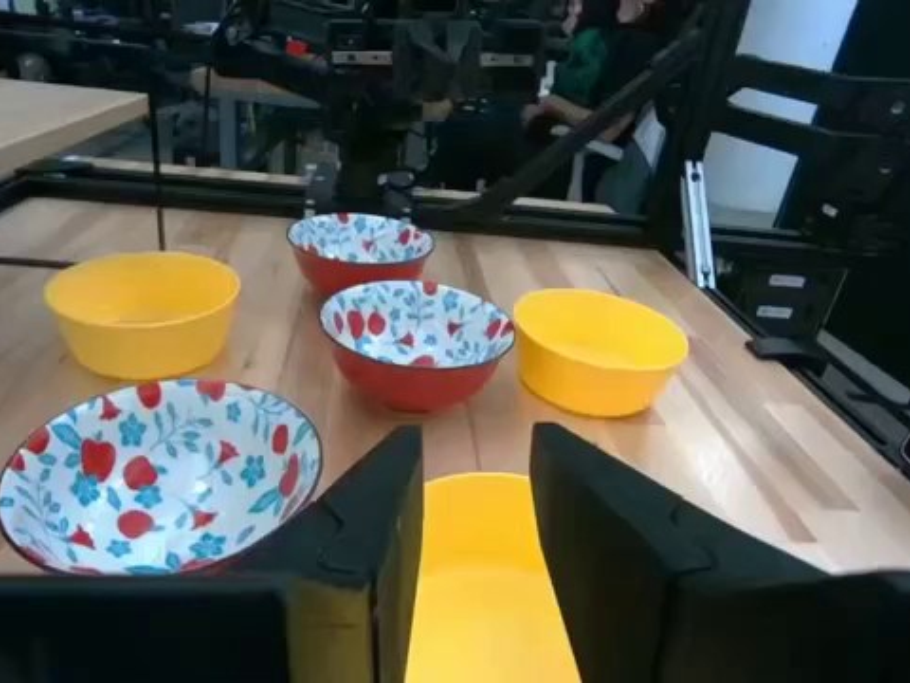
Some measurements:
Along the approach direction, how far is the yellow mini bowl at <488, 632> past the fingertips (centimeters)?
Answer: 10.1 cm.
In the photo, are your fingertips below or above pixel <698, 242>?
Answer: Below.
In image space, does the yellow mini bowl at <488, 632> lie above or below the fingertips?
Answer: Below.
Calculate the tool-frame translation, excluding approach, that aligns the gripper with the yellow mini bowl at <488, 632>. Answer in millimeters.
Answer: 15 mm right / 141 mm down.
